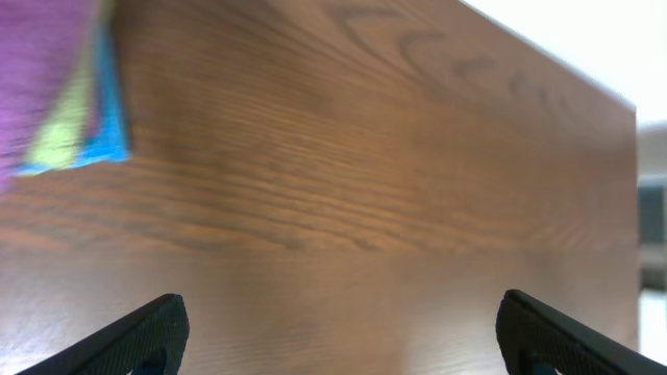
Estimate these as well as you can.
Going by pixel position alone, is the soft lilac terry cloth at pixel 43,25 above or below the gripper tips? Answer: Above
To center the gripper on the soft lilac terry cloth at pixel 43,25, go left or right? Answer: Left
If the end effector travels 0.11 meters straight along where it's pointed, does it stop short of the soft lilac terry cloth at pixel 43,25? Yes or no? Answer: Yes
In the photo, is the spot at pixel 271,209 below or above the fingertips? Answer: Above
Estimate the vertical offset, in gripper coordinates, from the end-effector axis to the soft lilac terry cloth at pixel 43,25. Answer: 0.072 meters up
